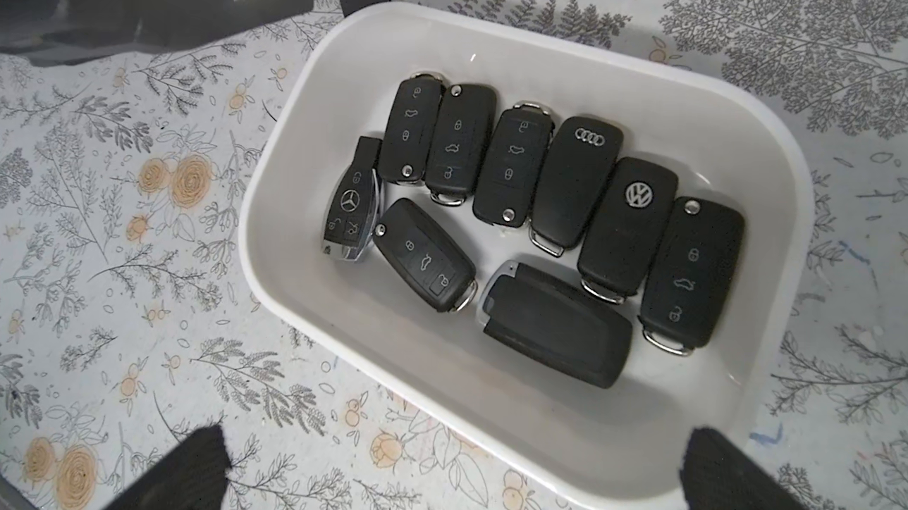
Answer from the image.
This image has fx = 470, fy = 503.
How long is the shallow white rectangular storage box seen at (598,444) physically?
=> approximately 0.247 m
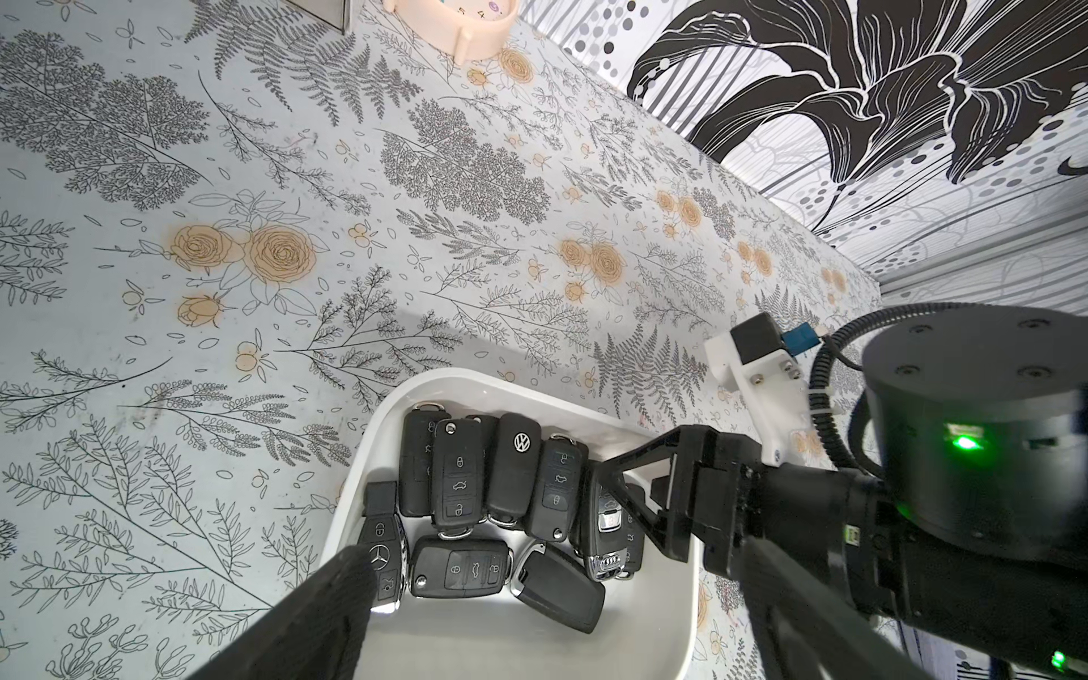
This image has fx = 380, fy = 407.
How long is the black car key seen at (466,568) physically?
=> approximately 0.068 m
